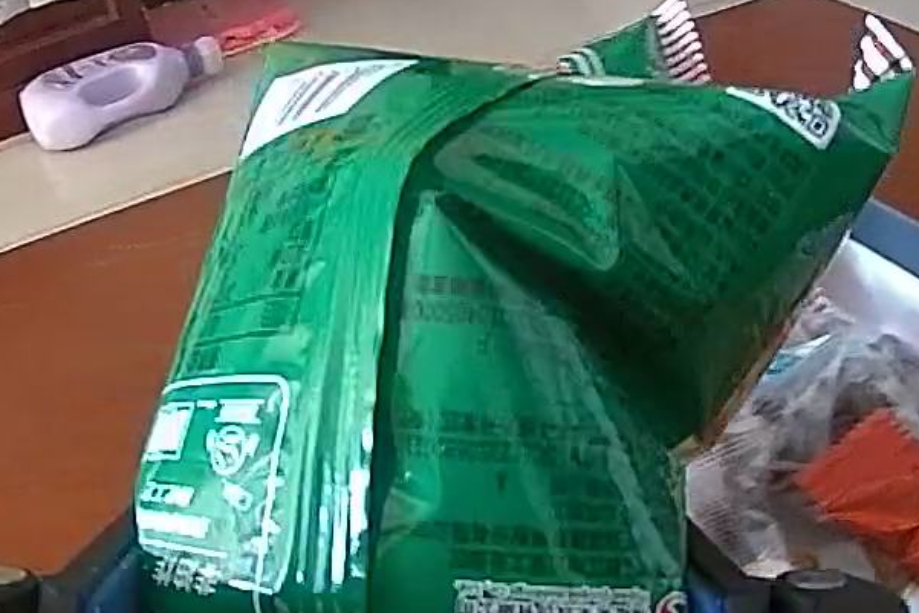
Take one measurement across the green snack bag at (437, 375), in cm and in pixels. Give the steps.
Real span: about 5.9 cm
Edges: (192, 301), (686, 450)
Apparent span = sqrt((686 - 192)^2 + (450 - 301)^2) = 516 px
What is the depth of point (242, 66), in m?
1.89
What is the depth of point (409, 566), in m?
0.11
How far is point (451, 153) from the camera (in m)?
0.12
